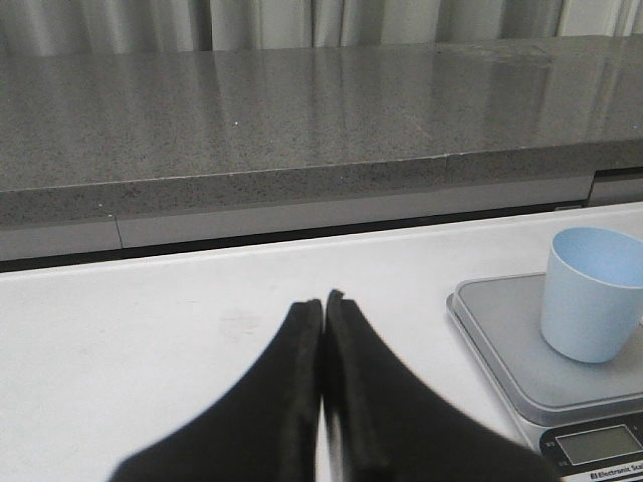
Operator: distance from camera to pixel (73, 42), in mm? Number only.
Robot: 1006
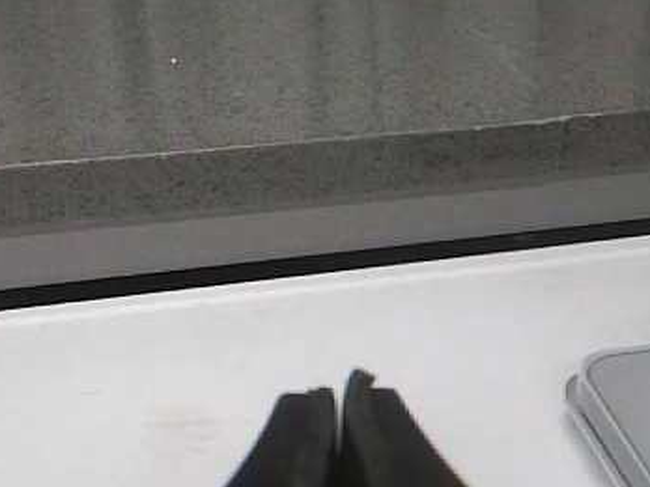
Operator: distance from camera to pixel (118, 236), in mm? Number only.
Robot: 557
